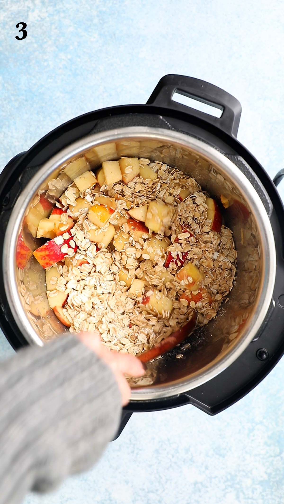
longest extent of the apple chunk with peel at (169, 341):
67 millimetres
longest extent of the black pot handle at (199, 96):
75 millimetres
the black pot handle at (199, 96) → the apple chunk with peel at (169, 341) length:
242 millimetres
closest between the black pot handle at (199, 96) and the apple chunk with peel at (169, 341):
the black pot handle
